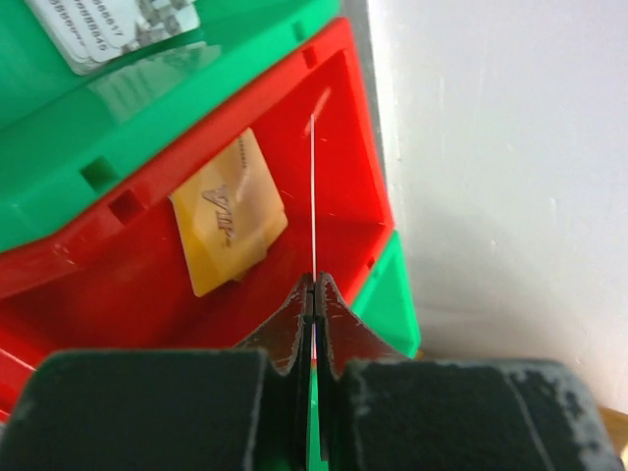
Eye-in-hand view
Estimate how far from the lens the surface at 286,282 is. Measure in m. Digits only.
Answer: 0.217
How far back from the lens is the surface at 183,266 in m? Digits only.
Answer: 0.197
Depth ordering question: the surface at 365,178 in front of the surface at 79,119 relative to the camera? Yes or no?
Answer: No.
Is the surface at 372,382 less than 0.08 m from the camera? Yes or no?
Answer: Yes.
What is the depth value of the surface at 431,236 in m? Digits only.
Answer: 0.440
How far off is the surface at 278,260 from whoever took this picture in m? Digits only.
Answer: 0.230
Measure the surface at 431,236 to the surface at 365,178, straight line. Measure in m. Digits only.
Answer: 0.259
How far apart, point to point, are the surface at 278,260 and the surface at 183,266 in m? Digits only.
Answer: 0.056
